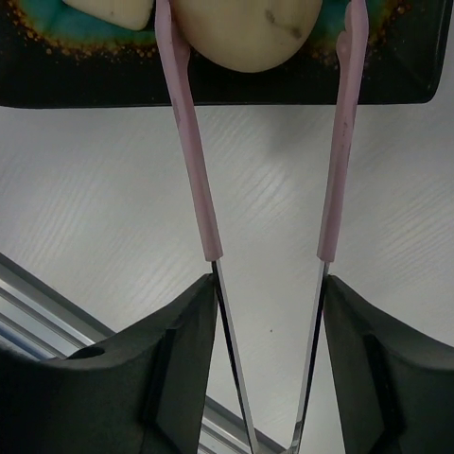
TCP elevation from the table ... 7 centimetres.
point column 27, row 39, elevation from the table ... 2 centimetres.
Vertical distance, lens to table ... 19 centimetres.
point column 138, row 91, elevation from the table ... 2 centimetres.
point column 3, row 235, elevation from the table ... 0 centimetres.
